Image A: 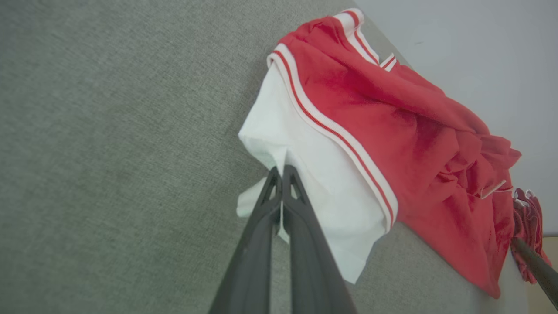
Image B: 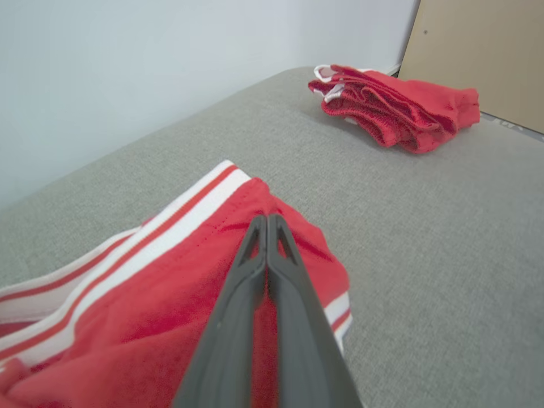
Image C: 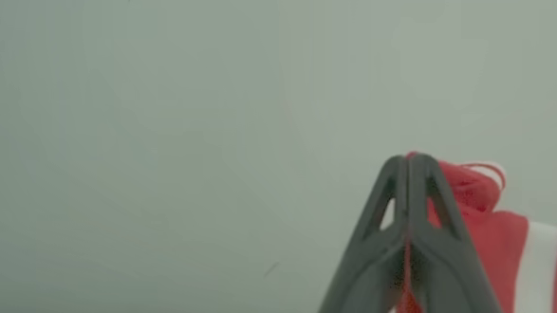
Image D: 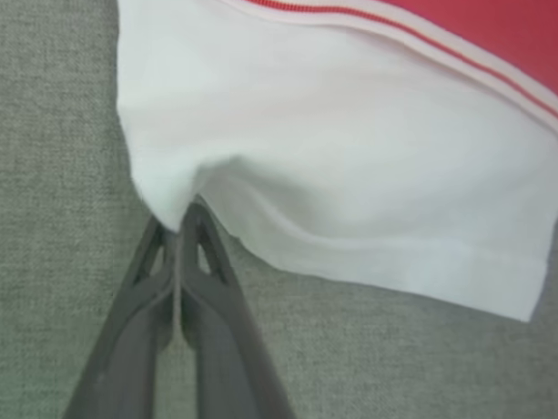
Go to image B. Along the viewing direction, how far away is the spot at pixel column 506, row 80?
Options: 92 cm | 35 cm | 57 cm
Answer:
92 cm
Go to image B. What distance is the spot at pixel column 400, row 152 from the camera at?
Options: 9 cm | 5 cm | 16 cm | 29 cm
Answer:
29 cm
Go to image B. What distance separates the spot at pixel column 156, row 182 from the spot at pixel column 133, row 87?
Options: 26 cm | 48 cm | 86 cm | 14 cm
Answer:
26 cm
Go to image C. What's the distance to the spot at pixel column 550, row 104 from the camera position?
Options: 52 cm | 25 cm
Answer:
52 cm
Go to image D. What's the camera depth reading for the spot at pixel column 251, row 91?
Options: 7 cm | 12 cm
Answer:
12 cm
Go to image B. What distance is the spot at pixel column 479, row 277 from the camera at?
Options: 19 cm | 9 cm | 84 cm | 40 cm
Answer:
19 cm
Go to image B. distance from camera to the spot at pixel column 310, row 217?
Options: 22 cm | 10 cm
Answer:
22 cm
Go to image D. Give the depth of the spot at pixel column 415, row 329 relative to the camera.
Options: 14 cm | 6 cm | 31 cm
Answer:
14 cm
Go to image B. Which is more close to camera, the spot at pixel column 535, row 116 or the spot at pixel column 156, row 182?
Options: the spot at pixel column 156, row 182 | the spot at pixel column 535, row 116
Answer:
the spot at pixel column 156, row 182
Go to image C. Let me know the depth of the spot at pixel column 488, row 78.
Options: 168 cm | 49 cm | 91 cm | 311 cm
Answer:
49 cm
